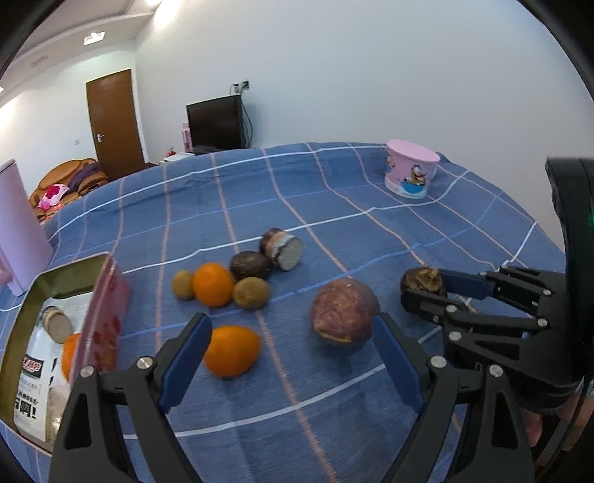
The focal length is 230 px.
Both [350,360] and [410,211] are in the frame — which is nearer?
[350,360]

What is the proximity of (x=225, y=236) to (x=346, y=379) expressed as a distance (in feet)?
0.68

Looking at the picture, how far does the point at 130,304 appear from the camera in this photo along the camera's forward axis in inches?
7.17

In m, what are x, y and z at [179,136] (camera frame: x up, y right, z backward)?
(1.412, -1.340, -2.235)

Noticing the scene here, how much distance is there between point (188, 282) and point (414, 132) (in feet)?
3.61

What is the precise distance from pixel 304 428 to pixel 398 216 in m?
0.29

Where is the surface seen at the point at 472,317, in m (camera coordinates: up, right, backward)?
(-0.034, 0.099, -0.090)

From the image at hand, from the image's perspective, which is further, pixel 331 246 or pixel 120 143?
pixel 120 143

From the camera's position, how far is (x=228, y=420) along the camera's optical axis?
4.36 inches

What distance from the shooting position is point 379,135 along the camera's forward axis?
3.146 ft

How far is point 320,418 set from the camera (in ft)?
0.37

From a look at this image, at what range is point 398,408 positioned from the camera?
0.11 metres

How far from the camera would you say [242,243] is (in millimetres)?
253

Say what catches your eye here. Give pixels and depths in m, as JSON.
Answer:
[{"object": "open pink rectangular tin", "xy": [107, 315], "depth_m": 0.142}, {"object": "glossy orange citrus fruit", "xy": [232, 350], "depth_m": 0.128}]

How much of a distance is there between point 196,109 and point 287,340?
2027 mm

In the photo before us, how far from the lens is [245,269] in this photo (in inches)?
7.57

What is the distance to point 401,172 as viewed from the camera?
0.34 m

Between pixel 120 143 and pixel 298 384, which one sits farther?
pixel 120 143
